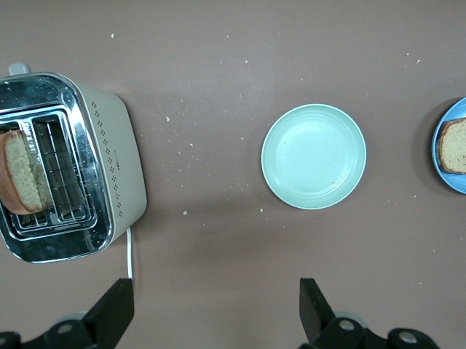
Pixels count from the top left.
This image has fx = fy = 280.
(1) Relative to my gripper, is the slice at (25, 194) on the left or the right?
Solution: left
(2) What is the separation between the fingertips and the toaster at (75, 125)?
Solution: 30.1cm
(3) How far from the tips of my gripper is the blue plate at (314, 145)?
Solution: 43.0cm
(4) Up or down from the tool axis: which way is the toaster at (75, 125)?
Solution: up
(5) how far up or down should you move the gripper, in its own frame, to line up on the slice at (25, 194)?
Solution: 2.6cm up
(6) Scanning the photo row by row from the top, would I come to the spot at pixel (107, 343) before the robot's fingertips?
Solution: no
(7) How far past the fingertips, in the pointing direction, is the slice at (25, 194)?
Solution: 17.8cm
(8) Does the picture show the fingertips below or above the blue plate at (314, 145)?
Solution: below
